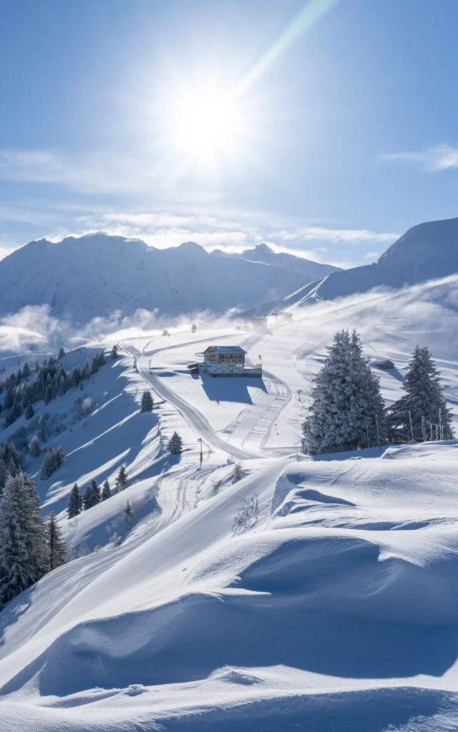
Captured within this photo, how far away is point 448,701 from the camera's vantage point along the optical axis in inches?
195

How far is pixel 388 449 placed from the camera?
20.2 metres

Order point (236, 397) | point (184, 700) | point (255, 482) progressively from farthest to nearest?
point (236, 397)
point (255, 482)
point (184, 700)

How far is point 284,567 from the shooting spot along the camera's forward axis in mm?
8047

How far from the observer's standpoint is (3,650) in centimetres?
1670

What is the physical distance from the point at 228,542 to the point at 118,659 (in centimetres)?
382

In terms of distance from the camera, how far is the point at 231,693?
555 cm

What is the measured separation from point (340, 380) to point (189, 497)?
38.3ft

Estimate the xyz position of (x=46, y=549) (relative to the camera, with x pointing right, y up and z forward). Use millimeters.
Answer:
(-9950, -10028, 25484)

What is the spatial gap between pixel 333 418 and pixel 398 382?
50.0 meters

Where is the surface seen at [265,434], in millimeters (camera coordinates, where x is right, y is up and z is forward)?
(4150, -7847, 53562)

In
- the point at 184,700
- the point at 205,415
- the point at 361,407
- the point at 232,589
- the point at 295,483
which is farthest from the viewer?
the point at 205,415

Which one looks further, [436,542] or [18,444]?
[18,444]

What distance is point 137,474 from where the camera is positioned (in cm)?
4084

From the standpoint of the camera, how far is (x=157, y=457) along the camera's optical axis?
142ft

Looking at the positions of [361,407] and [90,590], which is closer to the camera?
[90,590]

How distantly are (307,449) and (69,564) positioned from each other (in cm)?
1453

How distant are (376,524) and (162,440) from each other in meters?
38.9

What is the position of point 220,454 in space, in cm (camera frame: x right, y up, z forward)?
(-76, -816, 4309)

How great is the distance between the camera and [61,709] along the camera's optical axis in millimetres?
5723

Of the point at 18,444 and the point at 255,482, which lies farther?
the point at 18,444

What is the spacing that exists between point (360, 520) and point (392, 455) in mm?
10103

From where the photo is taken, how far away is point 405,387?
32.3 meters
